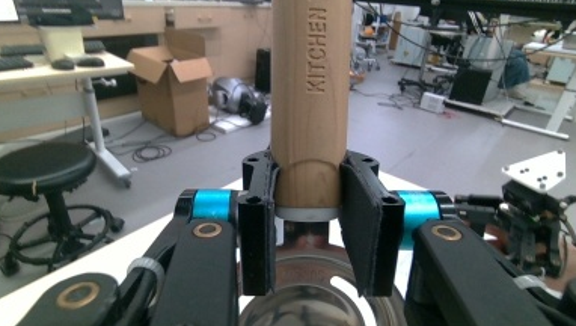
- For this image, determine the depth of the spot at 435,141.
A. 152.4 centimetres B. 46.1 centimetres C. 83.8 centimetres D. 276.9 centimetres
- D.
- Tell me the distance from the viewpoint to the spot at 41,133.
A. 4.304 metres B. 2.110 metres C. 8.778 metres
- B.
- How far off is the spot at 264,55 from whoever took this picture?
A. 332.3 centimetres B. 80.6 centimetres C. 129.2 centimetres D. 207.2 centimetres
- A.
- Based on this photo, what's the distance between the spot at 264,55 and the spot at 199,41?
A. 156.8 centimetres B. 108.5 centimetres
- B.
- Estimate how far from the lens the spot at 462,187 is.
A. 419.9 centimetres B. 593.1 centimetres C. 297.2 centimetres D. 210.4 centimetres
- D.
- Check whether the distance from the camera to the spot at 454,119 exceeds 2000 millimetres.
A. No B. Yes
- B.
